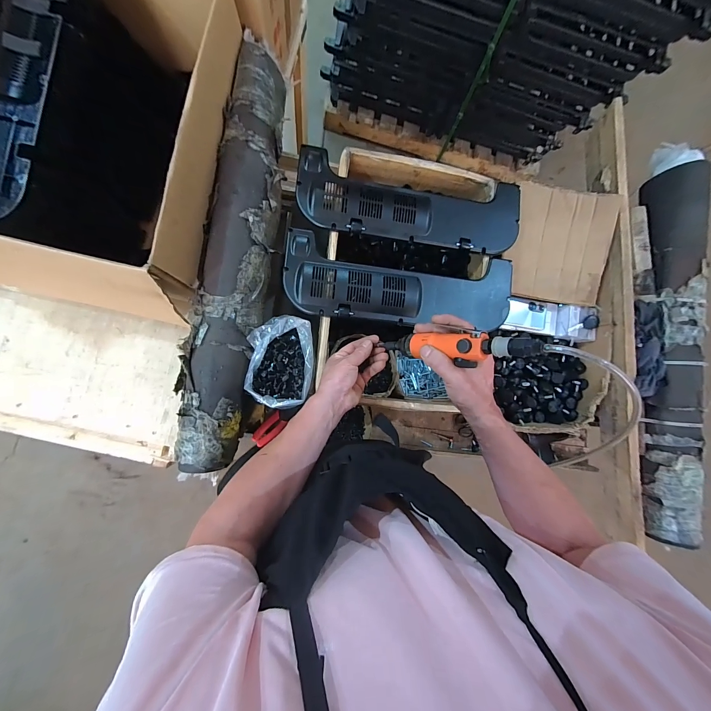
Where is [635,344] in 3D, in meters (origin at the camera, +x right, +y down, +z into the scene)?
(0.659, -0.025, 0.724)

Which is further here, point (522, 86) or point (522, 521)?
point (522, 86)

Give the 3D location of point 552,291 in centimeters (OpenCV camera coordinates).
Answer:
(48.4, -15.8, 75.8)

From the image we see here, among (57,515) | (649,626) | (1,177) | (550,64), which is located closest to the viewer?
(649,626)

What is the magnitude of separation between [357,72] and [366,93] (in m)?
0.081

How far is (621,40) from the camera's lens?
1.175 m

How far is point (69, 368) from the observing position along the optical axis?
28.51 inches

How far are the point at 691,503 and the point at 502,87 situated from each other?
75.46 inches

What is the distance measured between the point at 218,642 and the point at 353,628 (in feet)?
0.306

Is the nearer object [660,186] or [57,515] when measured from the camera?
[660,186]

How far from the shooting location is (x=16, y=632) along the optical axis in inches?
52.25

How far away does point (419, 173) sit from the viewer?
2.246 feet

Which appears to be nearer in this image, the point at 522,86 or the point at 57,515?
the point at 57,515

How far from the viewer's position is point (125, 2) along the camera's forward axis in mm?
594

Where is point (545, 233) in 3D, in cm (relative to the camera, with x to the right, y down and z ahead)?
(46.3, -29.8, 75.0)

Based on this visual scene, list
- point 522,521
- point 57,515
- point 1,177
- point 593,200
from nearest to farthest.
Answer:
point 522,521 < point 1,177 < point 593,200 < point 57,515

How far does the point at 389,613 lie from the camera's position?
0.230 meters

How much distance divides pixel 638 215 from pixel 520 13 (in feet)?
2.380

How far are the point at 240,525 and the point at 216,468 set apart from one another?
0.790 ft

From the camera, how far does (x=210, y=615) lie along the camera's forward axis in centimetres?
24.8

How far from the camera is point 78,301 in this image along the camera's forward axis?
0.719 metres

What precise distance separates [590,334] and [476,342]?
1.852 feet

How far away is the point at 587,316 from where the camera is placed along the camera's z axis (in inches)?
30.33
